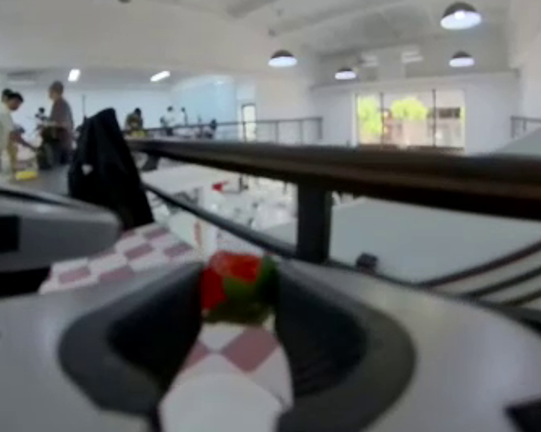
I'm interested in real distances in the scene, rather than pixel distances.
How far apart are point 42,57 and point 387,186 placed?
521.9 centimetres

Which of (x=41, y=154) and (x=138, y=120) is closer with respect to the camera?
(x=41, y=154)

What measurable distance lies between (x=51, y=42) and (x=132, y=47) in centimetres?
153.1

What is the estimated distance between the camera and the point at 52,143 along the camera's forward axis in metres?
1.696

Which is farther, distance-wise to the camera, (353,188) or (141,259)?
(141,259)

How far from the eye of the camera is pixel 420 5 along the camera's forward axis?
351.4 centimetres

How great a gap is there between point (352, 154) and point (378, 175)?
0.050 meters

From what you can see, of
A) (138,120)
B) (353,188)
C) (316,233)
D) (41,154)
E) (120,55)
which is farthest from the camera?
(138,120)

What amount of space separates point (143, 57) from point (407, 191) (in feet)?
16.852

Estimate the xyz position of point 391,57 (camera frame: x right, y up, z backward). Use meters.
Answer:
(3.271, 3.842, -5.148)

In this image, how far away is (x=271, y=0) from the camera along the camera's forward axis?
3632 mm

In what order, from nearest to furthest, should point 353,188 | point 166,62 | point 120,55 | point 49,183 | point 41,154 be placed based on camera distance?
point 353,188 < point 49,183 < point 41,154 < point 120,55 < point 166,62

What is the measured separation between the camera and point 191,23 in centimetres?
385.3

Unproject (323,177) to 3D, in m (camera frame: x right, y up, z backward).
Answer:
(0.087, 0.061, -0.398)

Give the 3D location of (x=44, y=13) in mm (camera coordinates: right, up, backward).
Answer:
(-3816, 3175, -2089)

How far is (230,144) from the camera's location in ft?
1.790

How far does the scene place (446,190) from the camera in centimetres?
28.6

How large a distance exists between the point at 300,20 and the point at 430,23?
322.2 centimetres

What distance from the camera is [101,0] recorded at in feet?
8.429

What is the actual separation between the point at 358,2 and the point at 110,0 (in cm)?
502.6

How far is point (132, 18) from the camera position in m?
3.098

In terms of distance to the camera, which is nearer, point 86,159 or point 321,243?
point 321,243

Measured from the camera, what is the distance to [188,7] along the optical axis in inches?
138.48
